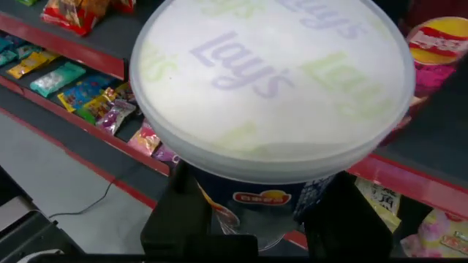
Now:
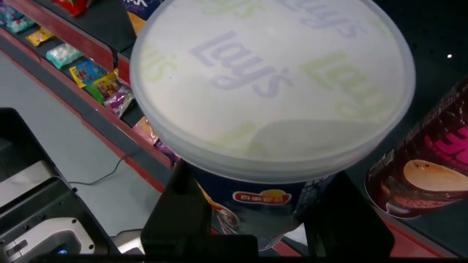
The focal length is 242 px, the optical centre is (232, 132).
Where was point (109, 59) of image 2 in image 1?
[119, 67]
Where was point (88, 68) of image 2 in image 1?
[76, 93]
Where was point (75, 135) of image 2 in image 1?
[59, 166]
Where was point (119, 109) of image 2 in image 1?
[112, 127]
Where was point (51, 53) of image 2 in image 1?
[36, 83]
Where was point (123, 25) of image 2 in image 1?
[126, 39]
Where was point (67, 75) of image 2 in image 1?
[55, 102]
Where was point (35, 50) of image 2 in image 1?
[17, 82]
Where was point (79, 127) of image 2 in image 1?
[62, 158]
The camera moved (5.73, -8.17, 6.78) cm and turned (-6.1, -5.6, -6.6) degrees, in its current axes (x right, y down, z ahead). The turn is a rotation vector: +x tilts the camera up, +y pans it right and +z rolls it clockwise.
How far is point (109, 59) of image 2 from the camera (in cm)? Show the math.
In image 1: (119, 67)
Lens distortion: small
Without the rotation = (119, 67) rotated by (6.1, 5.6, 6.6) degrees = (153, 30)
Shift in x = 153 − 109 = 44 px
Pixels from centre = 153 − 232 = -79 px
Depth = (focal length × move right − pixels from centre × move ahead) ÷ shift = (242 × 5.73 − (-79) × 6.78) ÷ 44 = (1386.66 − (-535.62)) ÷ 44 = 1922.28 ÷ 44 = 43.7 cm
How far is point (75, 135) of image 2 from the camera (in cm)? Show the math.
In image 1: (59, 166)
Lens distortion: small
Without the rotation = (59, 166) rotated by (6.1, 5.6, 6.6) degrees = (92, 121)
Shift in x = 92 − 75 = 17 px
Pixels from centre = 92 − 232 = -140 px
Depth = (focal length × move right − pixels from centre × move ahead) ÷ shift = (242 × 5.73 − (-140) × 6.78) ÷ 17 = (1386.66 − (-949.2)) ÷ 17 = 2335.86 ÷ 17 = 137.4 cm
